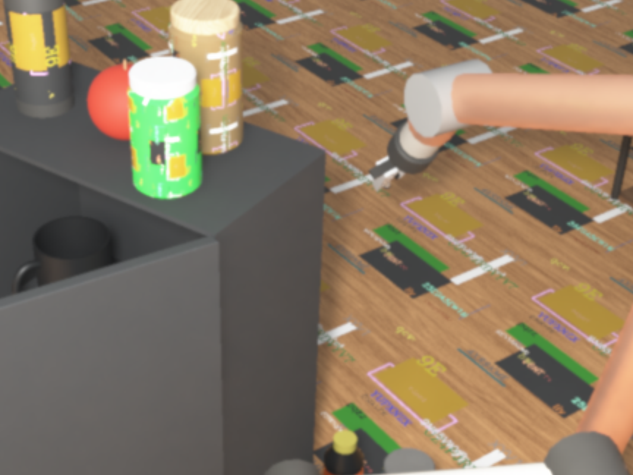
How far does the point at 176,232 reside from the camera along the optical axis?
1440 millimetres

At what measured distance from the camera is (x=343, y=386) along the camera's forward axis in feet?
5.740

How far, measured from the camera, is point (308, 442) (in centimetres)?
146.7

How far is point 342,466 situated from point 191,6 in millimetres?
637

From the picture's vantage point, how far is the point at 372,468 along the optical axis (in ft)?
5.282

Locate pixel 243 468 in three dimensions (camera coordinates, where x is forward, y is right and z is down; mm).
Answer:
(1332, -83, 264)

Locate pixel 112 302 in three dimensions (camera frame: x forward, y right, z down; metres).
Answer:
(1.067, -0.187, 0.060)

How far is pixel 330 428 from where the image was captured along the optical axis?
167.3 centimetres

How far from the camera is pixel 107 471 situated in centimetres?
117.4

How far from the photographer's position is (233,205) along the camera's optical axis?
115.1 centimetres

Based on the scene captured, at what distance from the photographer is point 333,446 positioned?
1505 millimetres

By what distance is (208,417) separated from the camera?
3.978ft

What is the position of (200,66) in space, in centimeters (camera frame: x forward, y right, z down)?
(116.6, -11.6, -17.0)
